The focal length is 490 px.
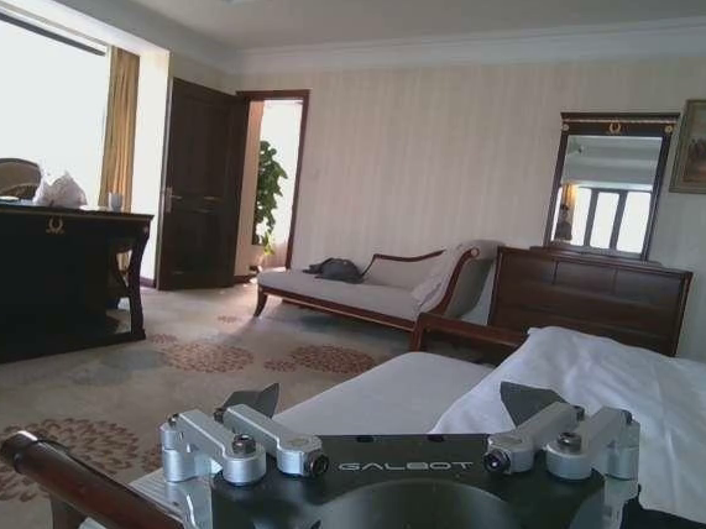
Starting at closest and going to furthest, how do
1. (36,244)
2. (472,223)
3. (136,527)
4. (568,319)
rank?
(136,527) → (36,244) → (568,319) → (472,223)

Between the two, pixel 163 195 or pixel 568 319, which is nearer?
pixel 568 319

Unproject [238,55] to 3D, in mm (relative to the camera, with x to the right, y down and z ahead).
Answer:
(-1142, -2086, 4934)

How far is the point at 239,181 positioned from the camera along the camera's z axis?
4.982 m

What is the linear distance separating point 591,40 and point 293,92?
253.2 cm

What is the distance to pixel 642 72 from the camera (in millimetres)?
3254

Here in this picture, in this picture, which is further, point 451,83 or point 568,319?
point 451,83

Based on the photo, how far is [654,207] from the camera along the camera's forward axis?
319.1 centimetres

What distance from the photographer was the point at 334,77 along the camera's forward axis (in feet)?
14.449

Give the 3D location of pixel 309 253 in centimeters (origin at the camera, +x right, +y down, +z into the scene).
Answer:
(-39.9, -9.5, 456.5)

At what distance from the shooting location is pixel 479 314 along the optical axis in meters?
3.596

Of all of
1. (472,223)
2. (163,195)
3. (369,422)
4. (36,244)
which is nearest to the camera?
(369,422)

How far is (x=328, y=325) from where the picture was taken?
13.155ft

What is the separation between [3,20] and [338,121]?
2.667m

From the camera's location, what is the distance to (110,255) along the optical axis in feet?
9.855

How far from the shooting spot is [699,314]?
122.21 inches

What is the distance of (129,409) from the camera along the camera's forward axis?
213.8 centimetres

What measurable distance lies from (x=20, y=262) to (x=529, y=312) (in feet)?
9.764

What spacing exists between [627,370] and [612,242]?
2333 millimetres

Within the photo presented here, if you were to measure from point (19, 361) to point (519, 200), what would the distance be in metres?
3.334

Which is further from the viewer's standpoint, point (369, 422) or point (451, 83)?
point (451, 83)

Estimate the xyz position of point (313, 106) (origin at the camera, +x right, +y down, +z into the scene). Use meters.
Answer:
(-0.359, -1.442, 4.517)

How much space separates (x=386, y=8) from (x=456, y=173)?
1310mm
